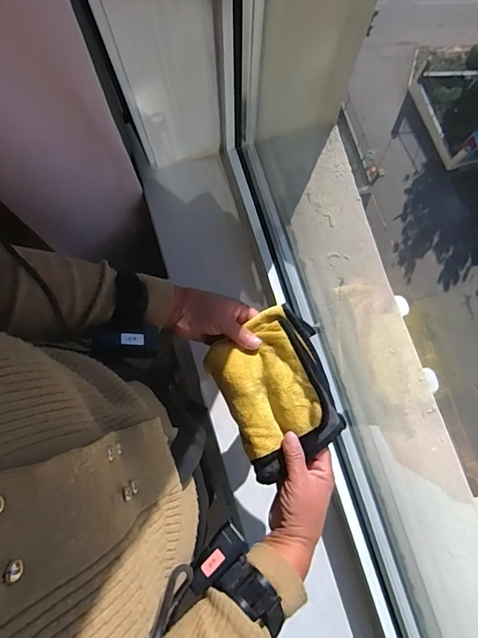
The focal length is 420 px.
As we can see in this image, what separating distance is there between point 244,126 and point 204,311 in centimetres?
31.3

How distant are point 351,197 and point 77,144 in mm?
446

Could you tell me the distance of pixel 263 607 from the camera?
0.391 metres

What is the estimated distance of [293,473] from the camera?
462 mm

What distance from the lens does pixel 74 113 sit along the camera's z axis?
1.870ft

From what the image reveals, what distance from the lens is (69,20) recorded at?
1.442 feet

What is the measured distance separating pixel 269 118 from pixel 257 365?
39.0 cm

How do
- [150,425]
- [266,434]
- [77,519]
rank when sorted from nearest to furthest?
[77,519] → [150,425] → [266,434]

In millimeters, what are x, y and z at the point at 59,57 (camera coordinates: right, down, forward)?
(-207, -301, 485)

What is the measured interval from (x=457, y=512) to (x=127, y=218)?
69.6 centimetres

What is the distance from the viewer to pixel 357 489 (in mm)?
699

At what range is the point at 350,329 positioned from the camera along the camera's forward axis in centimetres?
49.9

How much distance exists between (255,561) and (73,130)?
1.942 feet

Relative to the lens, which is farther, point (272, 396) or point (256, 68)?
point (256, 68)

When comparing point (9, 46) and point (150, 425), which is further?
point (9, 46)

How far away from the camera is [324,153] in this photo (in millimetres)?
724

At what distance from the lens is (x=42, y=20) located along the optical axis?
1.418 feet

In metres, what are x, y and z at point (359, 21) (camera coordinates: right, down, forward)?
(0.151, -0.370, 0.525)

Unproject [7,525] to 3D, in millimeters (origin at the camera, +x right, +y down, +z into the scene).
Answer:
(-101, 90, 184)

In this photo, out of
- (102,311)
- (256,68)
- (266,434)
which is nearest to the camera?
(102,311)

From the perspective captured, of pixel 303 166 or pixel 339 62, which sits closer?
pixel 339 62

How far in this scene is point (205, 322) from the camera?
1.630 ft

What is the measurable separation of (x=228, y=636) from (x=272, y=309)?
325mm
